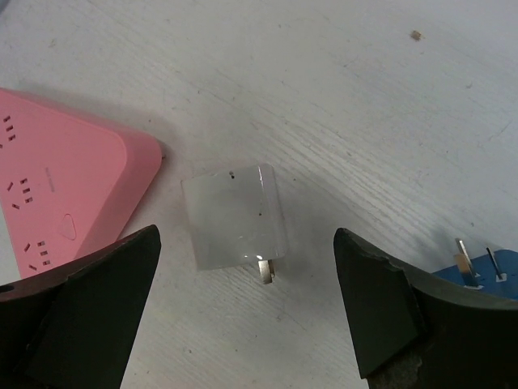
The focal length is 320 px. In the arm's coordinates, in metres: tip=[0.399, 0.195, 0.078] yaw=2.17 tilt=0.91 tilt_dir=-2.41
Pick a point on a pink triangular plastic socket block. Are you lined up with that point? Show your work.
Pink triangular plastic socket block: at (78, 170)
Going straight down, the gripper lands at: (258, 228)
Offset right in the picture ~ -0.105 m
Offset up in the picture ~ 0.033 m
Picture right, in the arm's axes = (cos(yaw), sin(yaw)) = (cos(2.17), sin(2.17)) = (-0.564, 0.826)
Picture up, in the arm's axes = (-sin(yaw), cos(yaw)) = (-0.826, -0.564)
Move = offset right * picture right + offset up * picture up = -0.105 * (-0.564, 0.826) + 0.033 * (-0.826, -0.564) = (0.032, -0.105) m
Goal = tip + move = (0.399, 0.195) + (0.032, -0.105) = (0.431, 0.090) m
Length of the move = sqrt(0.032**2 + (-0.105)**2) = 0.110 m
Lined up (within 0.02 m)? 0.110 >= 0.02, so no
